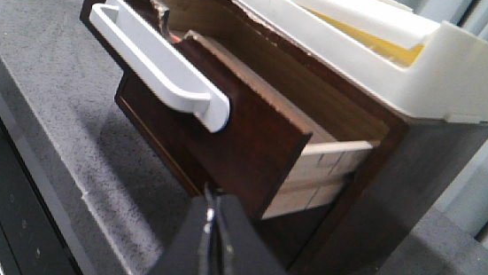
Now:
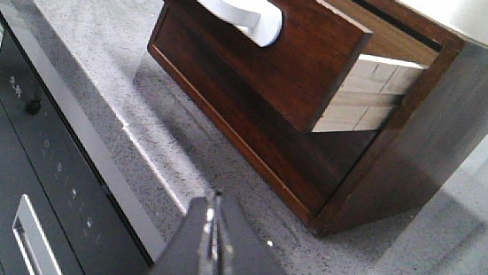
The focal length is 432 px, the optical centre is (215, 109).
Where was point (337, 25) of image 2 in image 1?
[280, 122]
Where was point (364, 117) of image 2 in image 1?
[315, 196]
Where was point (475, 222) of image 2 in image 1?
[441, 266]
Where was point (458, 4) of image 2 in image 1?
[402, 88]
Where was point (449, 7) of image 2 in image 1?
[395, 88]
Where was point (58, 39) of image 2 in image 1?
[21, 97]
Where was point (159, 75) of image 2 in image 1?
[126, 129]
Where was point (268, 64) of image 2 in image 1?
[219, 149]
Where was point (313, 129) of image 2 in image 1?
[262, 216]
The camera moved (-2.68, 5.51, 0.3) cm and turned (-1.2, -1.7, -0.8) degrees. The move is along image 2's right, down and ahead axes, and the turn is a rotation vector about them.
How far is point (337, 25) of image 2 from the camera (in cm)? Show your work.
In image 1: (280, 122)
Lens distortion: small
With the camera's turn undone = (280, 122) rotated by (1.2, 1.7, 0.8) degrees = (293, 114)
Disparity in y = 114 − 25 = 89 px
Pixels from centre = 114 − 109 = 5 px
Depth = (focal length × move down − pixels from centre × move ahead) ÷ disparity = (432 × 5.51 − 5 × 0.3) ÷ 89 = (2380.32 − 1.5) ÷ 89 = 2378.82 ÷ 89 = 26.7 cm
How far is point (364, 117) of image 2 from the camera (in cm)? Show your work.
In image 1: (315, 196)
Lens distortion: small
With the camera's turn undone = (315, 196) rotated by (1.2, 1.7, 0.8) degrees = (327, 189)
Disparity in y = 189 − 117 = 72 px
Pixels from centre = 189 − 109 = 80 px
Depth = (focal length × move down − pixels from centre × move ahead) ÷ disparity = (432 × 5.51 − 80 × 0.3) ÷ 72 = (2380.32 − 24) ÷ 72 = 2356.32 ÷ 72 = 32.7 cm
